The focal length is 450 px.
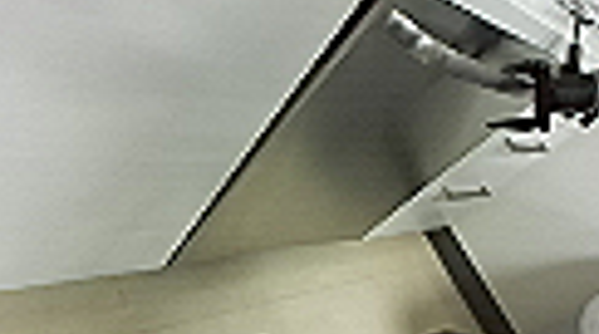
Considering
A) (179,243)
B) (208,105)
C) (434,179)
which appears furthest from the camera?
(434,179)

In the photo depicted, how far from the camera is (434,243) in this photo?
1.679 meters

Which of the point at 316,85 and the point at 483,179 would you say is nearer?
the point at 316,85

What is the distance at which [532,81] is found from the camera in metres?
0.714

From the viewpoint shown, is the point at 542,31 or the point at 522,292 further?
the point at 522,292

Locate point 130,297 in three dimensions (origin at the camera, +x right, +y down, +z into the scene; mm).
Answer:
(-361, 280, 985)

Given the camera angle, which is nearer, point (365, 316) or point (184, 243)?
point (184, 243)

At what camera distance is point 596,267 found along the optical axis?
4.157ft

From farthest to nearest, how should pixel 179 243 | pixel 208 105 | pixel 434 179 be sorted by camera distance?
pixel 434 179, pixel 179 243, pixel 208 105

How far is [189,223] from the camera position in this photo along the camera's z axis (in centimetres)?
84.9

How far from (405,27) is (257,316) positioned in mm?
822

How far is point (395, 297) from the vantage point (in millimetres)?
1420

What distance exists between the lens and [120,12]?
433mm

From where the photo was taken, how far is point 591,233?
4.182ft

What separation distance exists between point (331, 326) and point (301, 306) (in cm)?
10.1

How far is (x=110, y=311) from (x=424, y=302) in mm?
981

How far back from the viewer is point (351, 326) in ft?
4.094

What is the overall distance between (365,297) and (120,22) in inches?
44.10

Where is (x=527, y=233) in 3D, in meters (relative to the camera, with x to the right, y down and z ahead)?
(0.751, 0.219, 1.414)

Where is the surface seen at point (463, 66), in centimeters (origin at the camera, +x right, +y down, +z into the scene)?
(23.3, -14.2, 61.7)

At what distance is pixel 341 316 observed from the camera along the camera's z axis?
1252 mm

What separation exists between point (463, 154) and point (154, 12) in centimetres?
84.0

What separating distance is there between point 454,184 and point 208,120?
86.0 cm
